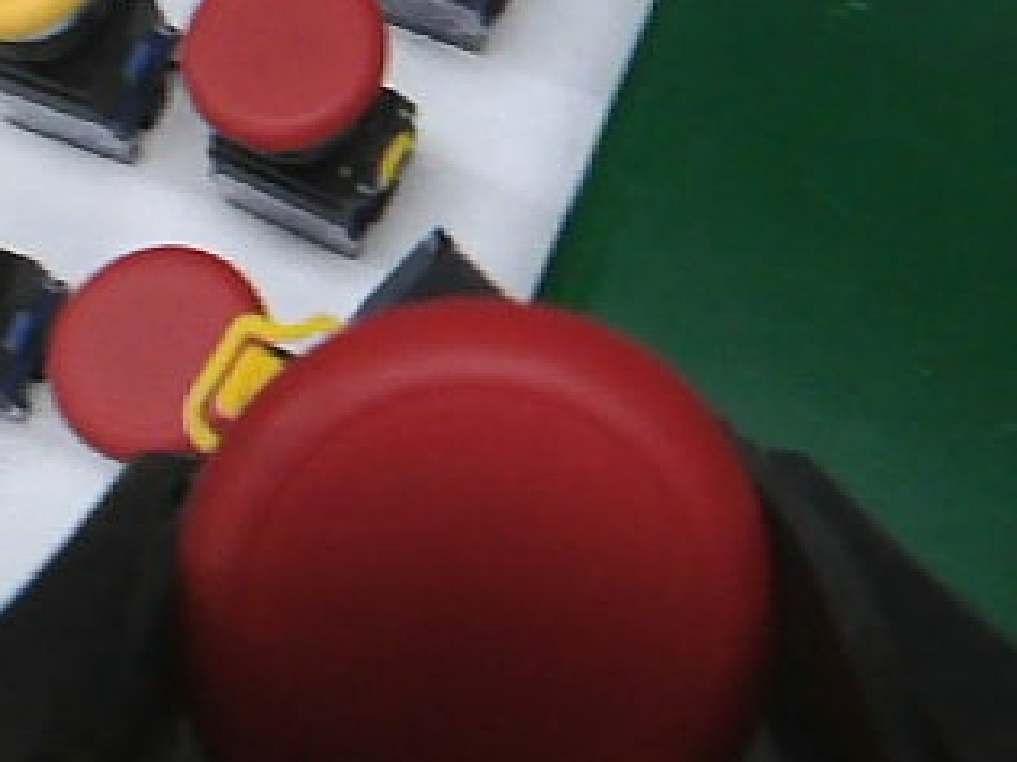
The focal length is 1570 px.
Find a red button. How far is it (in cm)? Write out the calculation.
Location: (477, 541)
Edges: (185, 609), (767, 609)
Size in the image = 767 − 185 = 582 px
True size ≈ 3.8 cm
Depth = focal length × true size ÷ size in the image = 1570 × 3.8 ÷ 582 = 10.3 cm
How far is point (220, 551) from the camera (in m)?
0.102
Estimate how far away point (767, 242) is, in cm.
27.8
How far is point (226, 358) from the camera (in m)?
0.258
